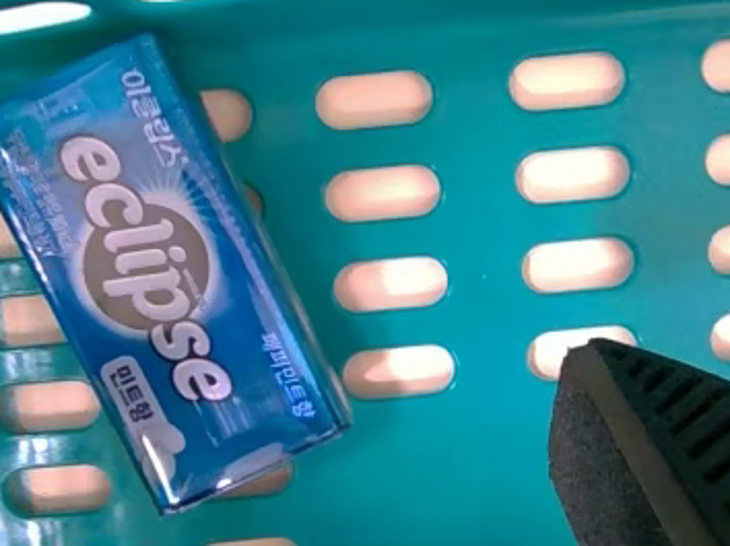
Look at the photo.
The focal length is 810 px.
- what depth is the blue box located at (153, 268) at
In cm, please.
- 13.8 cm
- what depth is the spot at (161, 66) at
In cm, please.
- 13.4 cm
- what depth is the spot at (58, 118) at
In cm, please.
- 13.4 cm
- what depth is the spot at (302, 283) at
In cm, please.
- 15.7 cm
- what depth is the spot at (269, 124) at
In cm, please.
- 15.2 cm
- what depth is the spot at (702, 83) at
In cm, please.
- 15.8 cm
